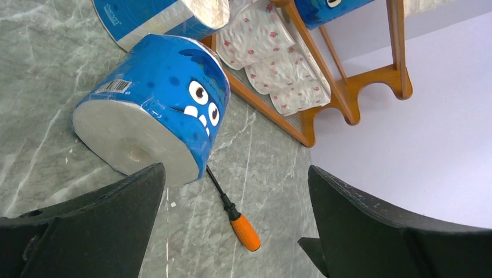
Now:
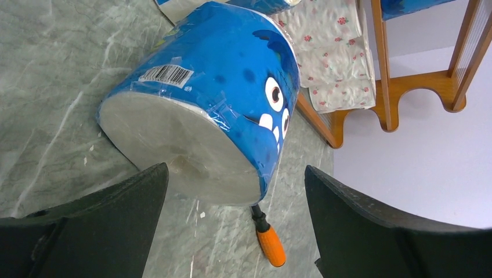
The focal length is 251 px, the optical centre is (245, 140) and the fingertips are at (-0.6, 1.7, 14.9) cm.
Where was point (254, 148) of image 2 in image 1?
[181, 128]
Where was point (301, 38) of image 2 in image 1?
[245, 52]
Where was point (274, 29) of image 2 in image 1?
[198, 47]
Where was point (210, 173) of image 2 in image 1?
[157, 154]
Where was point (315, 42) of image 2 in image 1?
[258, 54]
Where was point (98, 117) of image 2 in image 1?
[72, 125]
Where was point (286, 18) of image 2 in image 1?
[229, 38]
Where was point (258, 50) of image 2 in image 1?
[182, 63]
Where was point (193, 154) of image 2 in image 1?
[141, 140]
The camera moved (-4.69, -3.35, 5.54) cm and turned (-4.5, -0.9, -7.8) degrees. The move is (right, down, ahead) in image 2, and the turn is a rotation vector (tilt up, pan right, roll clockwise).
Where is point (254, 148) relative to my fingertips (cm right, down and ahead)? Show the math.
Same point in image 1: (181, 128)
Lens distortion: small
Corrected for the turn = (181, 128) rotated by (4.5, 0.9, 7.8) degrees = (188, 100)
Shift in x = 188 - 254 = -66 px
Pixels from centre = 188 - 245 = -57 px
Depth = (focal length × move right - pixels from centre × move ahead) / shift = (251 × (-4.69) - (-57) × 5.54) / (-66) = (-1177.19 - (-315.78)) / (-66) = -861.41 / (-66) = 13.1 cm
Right of the camera = (x - centre x) × depth / focal length = (254 - 245) × 13.1 / 251 = 0.5 cm
Down from the camera = (y - centre y) × depth / focal length = (148 - 140) × 13.1 / 251 = 0.4 cm
From the fingertips = (right, down, depth) - fingertips = (0.5, 0.4, 13.1) - (-0.6, 1.7, 14.9) = (1.1, -1.3, -1.8) cm
Is that point where the fingertips would close? no
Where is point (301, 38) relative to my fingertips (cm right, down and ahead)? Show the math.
Same point in image 1: (245, 52)
Lens distortion: small
Corrected for the turn = (245, 52) rotated by (4.5, 0.9, 7.8) degrees = (263, 30)
Shift in x = 263 - 301 = -38 px
Pixels from centre = 263 - 245 = 18 px
Depth = (focal length × move right - pixels from centre × move ahead) / shift = (251 × (-4.69) - 18 × 5.54) / (-38) = (-1177.19 - 99.72) / (-38) = -1276.91 / (-38) = 33.6 cm
Right of the camera = (x - centre x) × depth / focal length = (301 - 245) × 33.6 / 251 = 7.5 cm
Down from the camera = (y - centre y) × depth / focal length = (38 - 140) × 33.6 / 251 = -13.7 cm
From the fingertips = (right, down, depth) - fingertips = (7.5, -13.7, 33.6) - (-0.6, 1.7, 14.9) = (8.1, -15.4, 18.7) cm
Is that point where the fingertips would close? no
